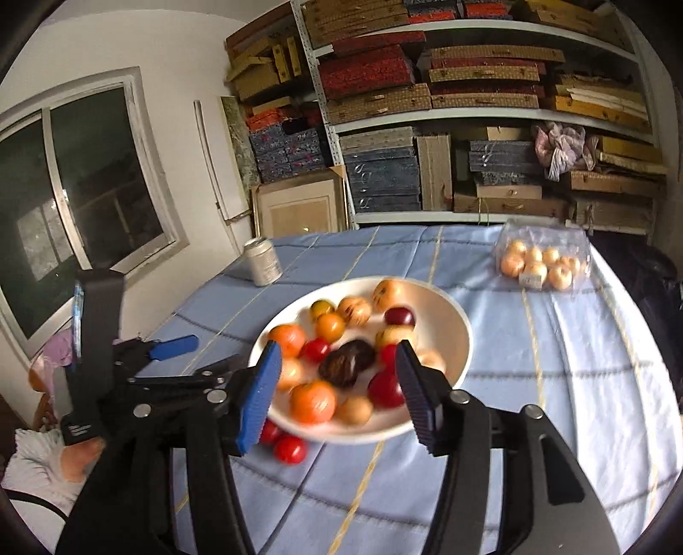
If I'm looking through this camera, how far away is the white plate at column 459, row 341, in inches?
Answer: 10.2 in
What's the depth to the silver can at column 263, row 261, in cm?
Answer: 50.4 cm
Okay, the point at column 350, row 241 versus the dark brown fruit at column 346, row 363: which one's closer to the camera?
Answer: the dark brown fruit at column 346, row 363
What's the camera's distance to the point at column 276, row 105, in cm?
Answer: 138.4 cm
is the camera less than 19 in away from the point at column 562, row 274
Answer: yes
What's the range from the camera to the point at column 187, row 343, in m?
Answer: 0.243 m
